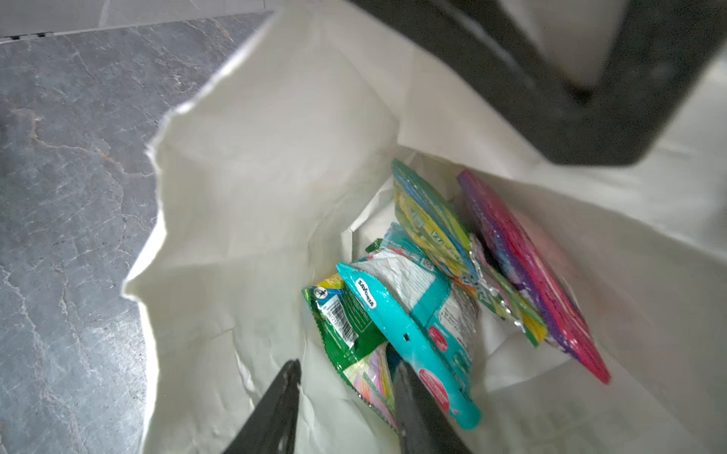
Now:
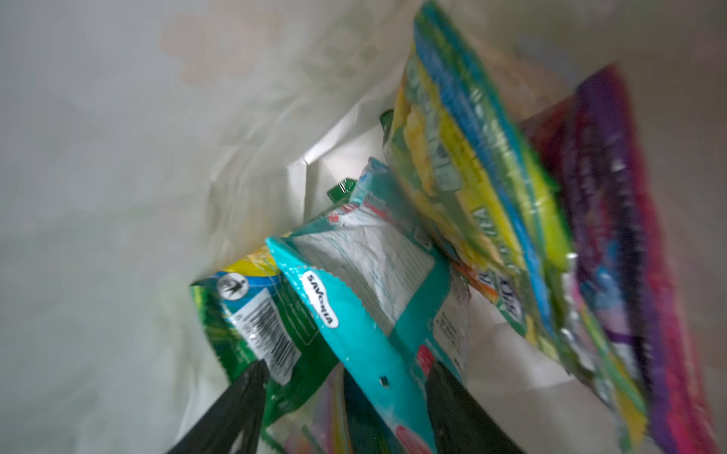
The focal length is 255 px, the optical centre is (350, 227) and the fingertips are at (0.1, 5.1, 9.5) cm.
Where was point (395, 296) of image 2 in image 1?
[410, 295]
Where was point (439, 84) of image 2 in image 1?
[402, 185]
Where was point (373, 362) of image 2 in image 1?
[399, 327]
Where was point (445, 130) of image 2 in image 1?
[409, 201]
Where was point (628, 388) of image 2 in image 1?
[530, 312]
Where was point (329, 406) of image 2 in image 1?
[378, 363]
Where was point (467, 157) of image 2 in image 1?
[420, 210]
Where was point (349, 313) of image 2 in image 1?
[382, 298]
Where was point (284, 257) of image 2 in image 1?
[345, 273]
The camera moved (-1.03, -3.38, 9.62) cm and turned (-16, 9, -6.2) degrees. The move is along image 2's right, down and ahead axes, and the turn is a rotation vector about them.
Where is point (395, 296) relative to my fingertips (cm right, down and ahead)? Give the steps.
Match in image 1: (410, 295)
Lens distortion: small
With the camera's turn undone = (410, 295) rotated by (16, -9, 6.2) degrees = (364, 225)
Disparity in y = 225 - 296 = -71 px
Pixels from centre = 225 - 227 = -2 px
Depth = (focal length · move down - pixels from centre · move ahead) / disparity = (255 · (-3.38) - (-2) · 9.62) / (-71) = (-861.9 - (-19.24)) / (-71) = -842.66 / (-71) = 11.9 cm
Right of the camera ≈ 2.1 cm
Down from the camera ≈ 3.0 cm
Offset = (right, down, depth) - fingertips = (2.1, 3.0, 11.9) - (0.1, 5.1, 9.5) = (2.0, -2.1, 2.4) cm
Is that point where the fingertips would close? no
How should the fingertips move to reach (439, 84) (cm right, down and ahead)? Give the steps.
Match in image 1: (402, 185)
Lens distortion: small
With the camera's turn undone = (402, 185) rotated by (16, -9, 6.2) degrees = (372, 112)
Disparity in x = 372 - 439 = -67 px
Pixels from centre = 372 - 350 = 22 px
Depth = (focal length · move right - pixels from centre · move ahead) / disparity = (255 · (-1.03) - 22 · 9.62) / (-67) = (-262.65 - 211.64) / (-67) = -474.29 / (-67) = 7.1 cm
Right of the camera ≈ 2.5 cm
Down from the camera ≈ -3.7 cm
Offset = (right, down, depth) - fingertips = (2.5, -3.7, 7.1) - (0.1, 5.1, 9.5) = (2.4, -8.8, -2.4) cm
Is that point where the fingertips would close? no
